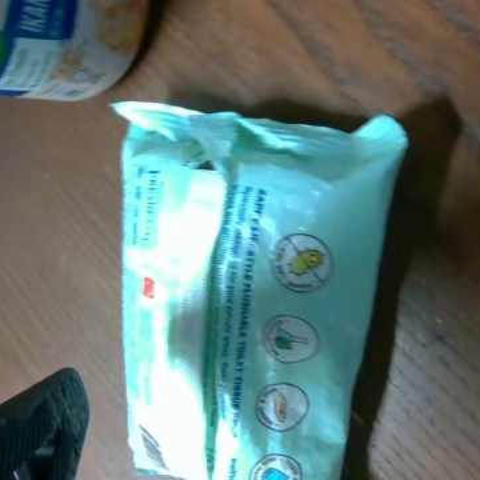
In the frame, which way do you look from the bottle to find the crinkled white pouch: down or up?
down
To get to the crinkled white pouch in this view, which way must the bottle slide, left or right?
right
